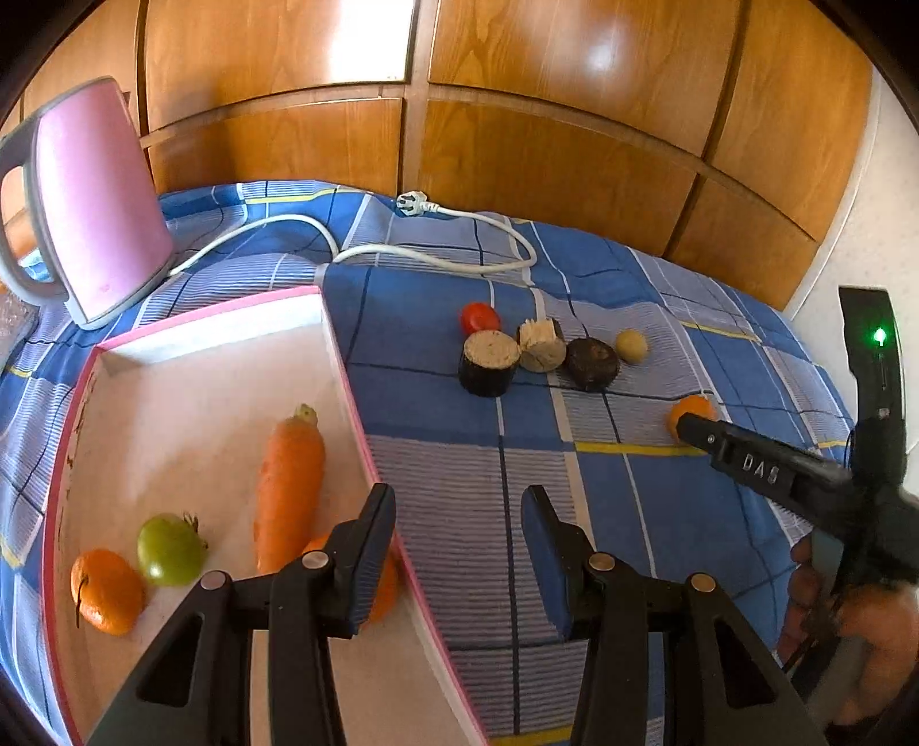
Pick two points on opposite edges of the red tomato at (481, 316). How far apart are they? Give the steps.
Actual span: about 2.5 cm
Opposite edges: (460, 321), (496, 314)
Span in the image = sqrt((496 - 460)^2 + (321 - 314)^2) = 37 px
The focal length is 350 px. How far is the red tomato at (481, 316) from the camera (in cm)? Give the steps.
Depth = focal length * actual span / span in the image = 350 * 2.5 / 37 = 23.6 cm
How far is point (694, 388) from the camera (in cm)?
23.0
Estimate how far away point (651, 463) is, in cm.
19.4
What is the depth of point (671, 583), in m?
0.067
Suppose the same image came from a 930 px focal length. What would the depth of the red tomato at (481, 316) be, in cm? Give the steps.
Depth = focal length * actual span / span in the image = 930 * 2.5 / 37 = 62.8 cm
